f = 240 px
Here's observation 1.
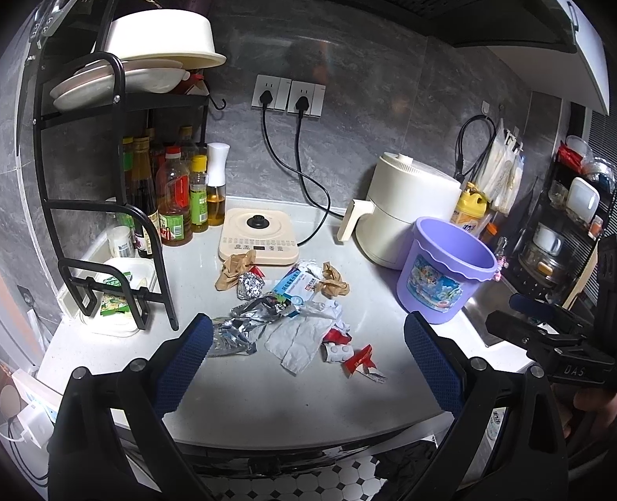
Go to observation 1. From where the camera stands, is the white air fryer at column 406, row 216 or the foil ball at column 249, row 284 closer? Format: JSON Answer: {"result": "foil ball"}
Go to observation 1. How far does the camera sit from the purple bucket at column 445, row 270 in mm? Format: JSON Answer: {"result_mm": 365}
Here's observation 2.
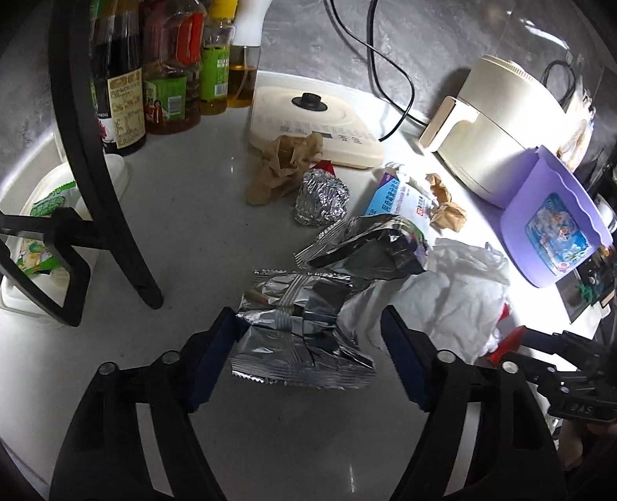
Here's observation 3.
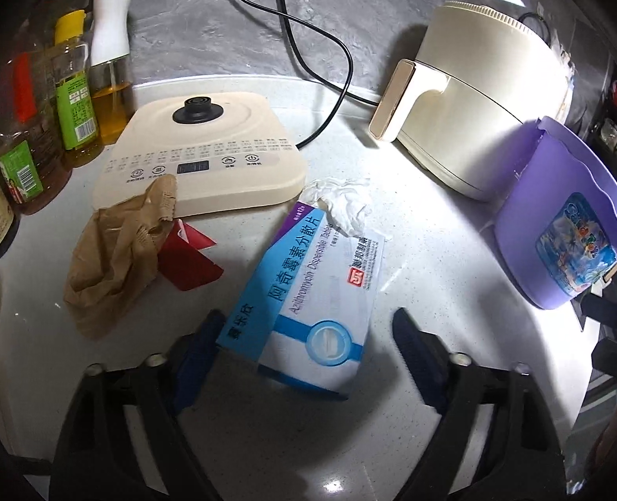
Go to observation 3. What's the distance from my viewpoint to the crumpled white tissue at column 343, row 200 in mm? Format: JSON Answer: {"result_mm": 155}
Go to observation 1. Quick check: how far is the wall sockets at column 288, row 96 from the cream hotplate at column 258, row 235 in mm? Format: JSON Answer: {"result_mm": 355}
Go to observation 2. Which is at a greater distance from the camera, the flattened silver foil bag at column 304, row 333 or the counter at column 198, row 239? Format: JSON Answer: {"result": "counter"}
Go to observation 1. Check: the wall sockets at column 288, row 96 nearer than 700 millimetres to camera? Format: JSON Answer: {"result": true}
